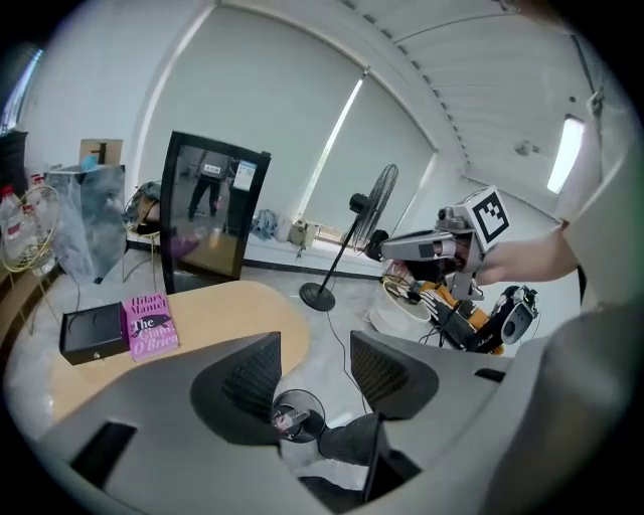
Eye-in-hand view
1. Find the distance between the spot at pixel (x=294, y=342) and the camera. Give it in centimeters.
57.0cm
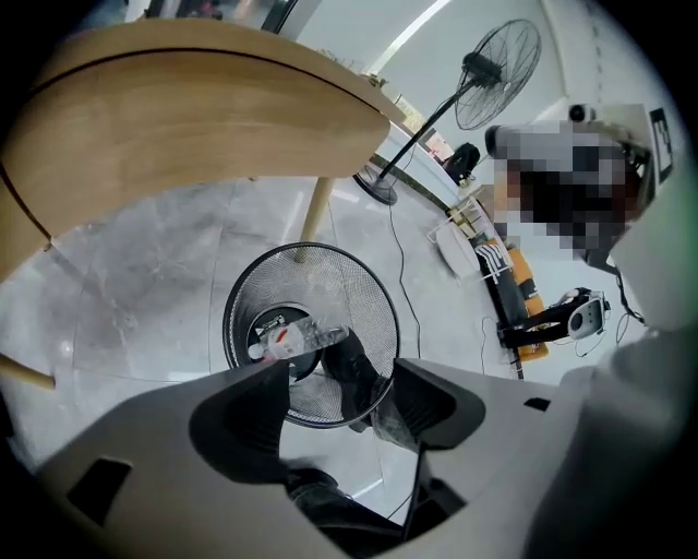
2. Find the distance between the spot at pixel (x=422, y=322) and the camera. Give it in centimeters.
71.9cm
